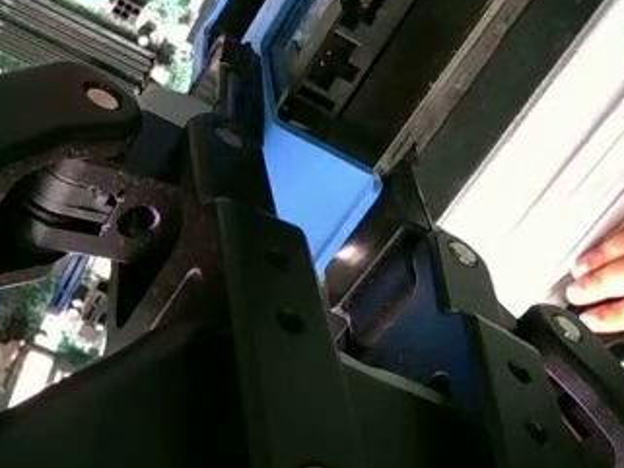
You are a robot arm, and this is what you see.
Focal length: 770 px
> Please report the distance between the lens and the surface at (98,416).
The surface at (98,416) sits 7 cm from the camera.
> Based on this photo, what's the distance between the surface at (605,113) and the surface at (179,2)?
A straight line from the surface at (605,113) to the surface at (179,2) would be 24 cm long.
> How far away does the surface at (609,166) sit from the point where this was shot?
The camera sees the surface at (609,166) at a depth of 45 cm.
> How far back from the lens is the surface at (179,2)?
The z-distance from the camera to the surface at (179,2) is 37 cm.
